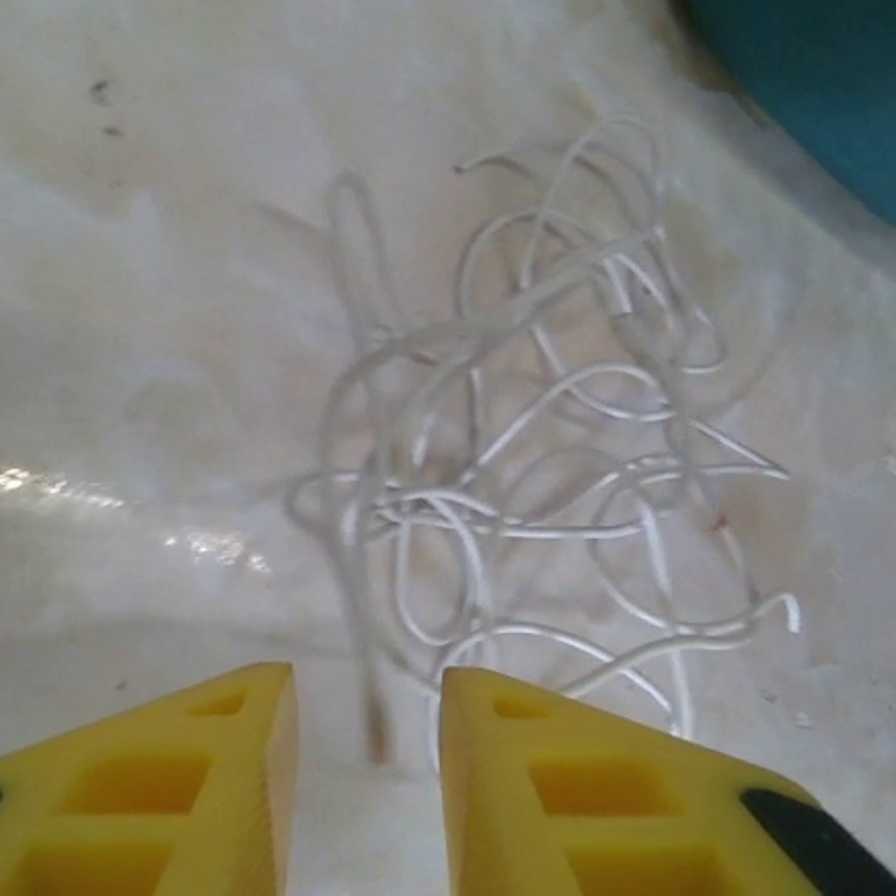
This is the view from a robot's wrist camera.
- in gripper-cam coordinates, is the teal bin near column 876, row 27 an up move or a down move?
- up
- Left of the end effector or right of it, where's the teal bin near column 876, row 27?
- right
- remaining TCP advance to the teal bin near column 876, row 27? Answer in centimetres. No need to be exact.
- 11 centimetres
